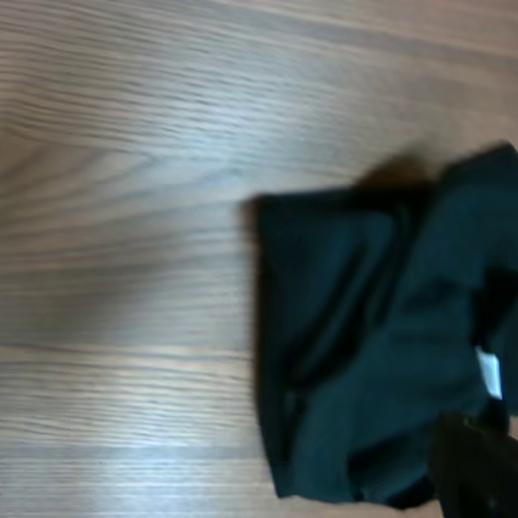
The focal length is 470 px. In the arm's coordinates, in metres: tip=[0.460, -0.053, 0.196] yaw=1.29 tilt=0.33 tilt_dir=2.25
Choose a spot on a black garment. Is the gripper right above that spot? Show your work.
Black garment: at (402, 268)
Where the gripper would land: (146, 253)
Error right in the picture ≈ 0.125 m
Error up in the picture ≈ 0.003 m
Picture right, in the arm's axes = (cos(yaw), sin(yaw)) = (cos(1.29), sin(1.29)) = (0.277, 0.961)
Picture up, in the arm's axes = (-sin(yaw), cos(yaw)) = (-0.961, 0.277)
Move = error right · picture right + error up · picture up = 0.125 · (0.277, 0.961) + 0.003 · (-0.961, 0.277) = (0.032, 0.121) m
New position = tip + move = (0.460, -0.053) + (0.032, 0.121) = (0.492, 0.068) m
Distance to move = √(0.032² + 0.121²) = 0.125 m
Lined up (within 0.02 m)? 0.125 ≥ 0.02, so no
